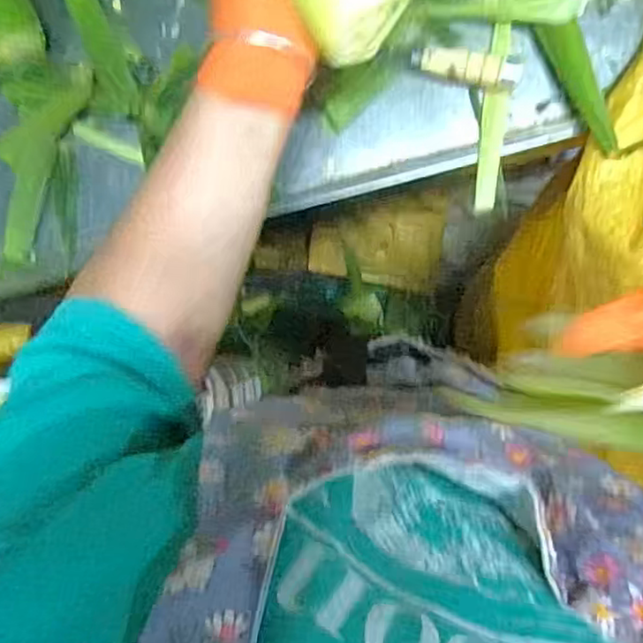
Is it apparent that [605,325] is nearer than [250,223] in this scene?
Yes

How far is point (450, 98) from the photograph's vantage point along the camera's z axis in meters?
0.595

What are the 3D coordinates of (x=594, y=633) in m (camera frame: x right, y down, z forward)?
(0.094, 0.108, 0.216)

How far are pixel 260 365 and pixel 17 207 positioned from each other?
0.838 m

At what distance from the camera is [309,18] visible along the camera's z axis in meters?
0.406

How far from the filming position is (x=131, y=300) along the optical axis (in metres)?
0.368

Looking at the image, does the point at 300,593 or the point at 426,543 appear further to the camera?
the point at 426,543

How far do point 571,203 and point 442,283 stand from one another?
675mm

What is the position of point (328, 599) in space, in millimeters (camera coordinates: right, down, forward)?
(2, 91, 202)

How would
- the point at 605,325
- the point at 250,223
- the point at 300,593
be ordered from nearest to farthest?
the point at 300,593, the point at 605,325, the point at 250,223

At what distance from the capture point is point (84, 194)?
0.639 metres

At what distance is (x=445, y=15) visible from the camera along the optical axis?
0.591 m

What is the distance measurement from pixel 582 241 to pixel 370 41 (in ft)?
0.857

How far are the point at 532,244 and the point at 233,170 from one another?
54.6cm

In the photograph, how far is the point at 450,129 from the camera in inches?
23.77

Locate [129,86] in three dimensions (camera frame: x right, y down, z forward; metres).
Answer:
(-0.176, -0.210, 0.593)

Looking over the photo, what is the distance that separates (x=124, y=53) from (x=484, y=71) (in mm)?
329

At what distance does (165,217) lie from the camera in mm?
375

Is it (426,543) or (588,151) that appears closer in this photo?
(426,543)

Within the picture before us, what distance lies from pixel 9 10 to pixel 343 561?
605 millimetres

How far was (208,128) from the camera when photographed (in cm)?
37.8

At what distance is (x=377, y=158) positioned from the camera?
24.01 inches

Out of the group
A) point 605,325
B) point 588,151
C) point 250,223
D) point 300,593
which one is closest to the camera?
point 300,593
